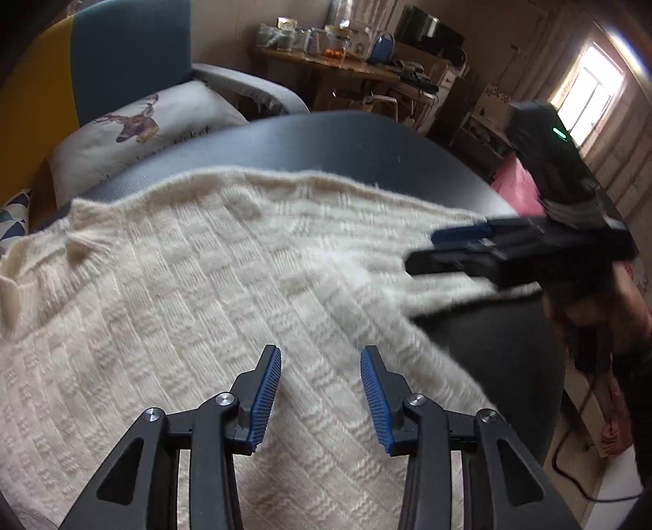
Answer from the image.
(1) How much distance lies between pixel (186, 323) and pixel (169, 422), point to point? Measure in inches. Leave out the unit.
Solution: 2.9
(2) Distance from pixel (365, 88) to pixel (300, 215)? Measure in inches. Leave out the unit.
Solution: 45.5
(3) Of pixel (365, 88) and pixel (169, 422), which lies nearer to the camera?
Solution: pixel (169, 422)
(4) which is deeper pixel (186, 323) or pixel (300, 215)
Solution: pixel (300, 215)
(5) Judging by depth only, is pixel (279, 272) nearer to the viewer than pixel (278, 136)? Yes or no?
Solution: Yes
(6) Range to pixel (321, 347)? Measure in inches. Leave out the unit.
Solution: 5.6
